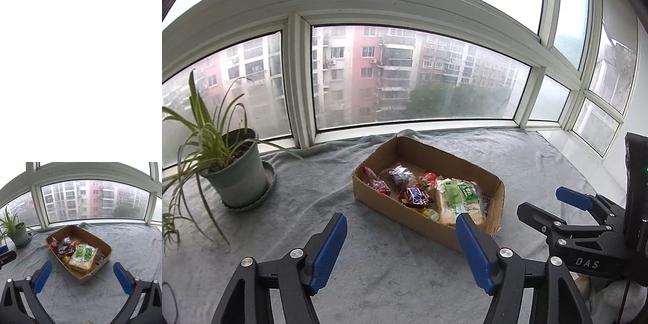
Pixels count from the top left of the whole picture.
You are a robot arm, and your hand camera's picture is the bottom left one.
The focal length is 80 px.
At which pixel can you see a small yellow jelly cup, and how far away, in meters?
(65, 258), 0.284 meters

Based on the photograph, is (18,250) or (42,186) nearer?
(42,186)

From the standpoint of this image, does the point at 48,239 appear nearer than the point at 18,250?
Yes

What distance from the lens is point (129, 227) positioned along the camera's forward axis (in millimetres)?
462

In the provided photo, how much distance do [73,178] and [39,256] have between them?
44.9 centimetres

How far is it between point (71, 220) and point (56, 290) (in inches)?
17.30

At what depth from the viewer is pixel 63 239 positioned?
14.03 inches

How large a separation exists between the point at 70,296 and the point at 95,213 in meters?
0.492

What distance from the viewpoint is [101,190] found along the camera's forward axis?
383 mm

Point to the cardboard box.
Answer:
(104, 241)

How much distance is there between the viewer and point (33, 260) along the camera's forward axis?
316 millimetres

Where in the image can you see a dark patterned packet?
[101,260]

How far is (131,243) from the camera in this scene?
13.86 inches

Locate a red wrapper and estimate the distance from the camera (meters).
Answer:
(54, 243), 0.321 meters

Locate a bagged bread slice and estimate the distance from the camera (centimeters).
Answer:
(82,261), 25.4 centimeters

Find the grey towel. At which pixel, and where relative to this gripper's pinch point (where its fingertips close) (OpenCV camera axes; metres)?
(137,251), offset (0.281, 0.014, 0.175)

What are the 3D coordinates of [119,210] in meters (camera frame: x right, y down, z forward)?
(0.284, -0.237, 0.476)

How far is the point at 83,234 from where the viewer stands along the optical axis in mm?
367

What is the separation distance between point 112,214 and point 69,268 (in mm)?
466

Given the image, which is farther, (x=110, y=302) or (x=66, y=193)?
(x=66, y=193)

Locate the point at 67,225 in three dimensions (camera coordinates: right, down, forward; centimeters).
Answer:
(-8.9, -11.5, 49.3)

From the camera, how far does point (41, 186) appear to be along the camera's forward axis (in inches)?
12.99
